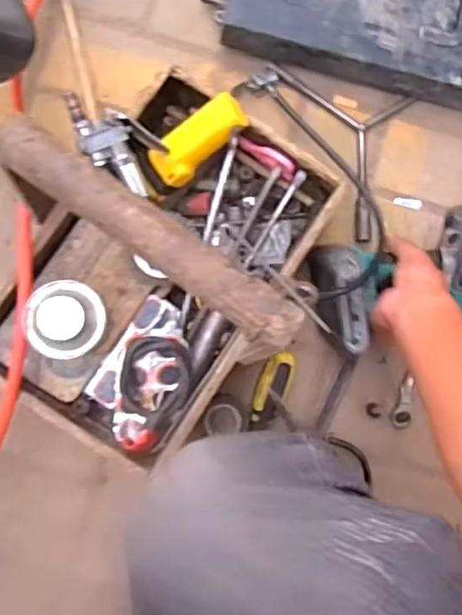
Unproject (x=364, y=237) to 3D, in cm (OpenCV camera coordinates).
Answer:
(15.2, -8.1, 67.5)

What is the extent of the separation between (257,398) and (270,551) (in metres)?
0.290

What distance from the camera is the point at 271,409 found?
2.113 feet

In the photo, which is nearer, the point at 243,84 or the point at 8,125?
the point at 8,125

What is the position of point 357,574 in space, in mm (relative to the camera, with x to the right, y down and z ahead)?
(72, 152, 348)

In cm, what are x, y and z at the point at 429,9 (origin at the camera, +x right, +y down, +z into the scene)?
(22.2, -33.4, 64.8)

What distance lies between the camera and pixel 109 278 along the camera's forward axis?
2.006 ft

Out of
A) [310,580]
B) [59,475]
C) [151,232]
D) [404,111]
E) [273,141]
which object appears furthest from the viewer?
[404,111]

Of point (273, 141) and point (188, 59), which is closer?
point (273, 141)

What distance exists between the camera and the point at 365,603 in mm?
341

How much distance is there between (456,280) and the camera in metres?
0.633

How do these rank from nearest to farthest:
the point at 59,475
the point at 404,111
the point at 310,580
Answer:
the point at 310,580, the point at 59,475, the point at 404,111

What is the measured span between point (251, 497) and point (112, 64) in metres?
0.513

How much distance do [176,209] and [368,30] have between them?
0.289m

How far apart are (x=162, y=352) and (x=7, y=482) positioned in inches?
8.82

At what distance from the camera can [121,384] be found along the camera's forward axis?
59.9 centimetres

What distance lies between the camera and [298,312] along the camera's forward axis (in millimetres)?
403

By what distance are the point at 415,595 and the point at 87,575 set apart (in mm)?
434

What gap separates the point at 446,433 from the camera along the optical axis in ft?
1.330

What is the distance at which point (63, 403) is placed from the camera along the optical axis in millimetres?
602

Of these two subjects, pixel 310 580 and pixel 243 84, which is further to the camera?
pixel 243 84

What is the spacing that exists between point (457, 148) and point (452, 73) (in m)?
0.090

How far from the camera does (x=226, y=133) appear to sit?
0.564 m
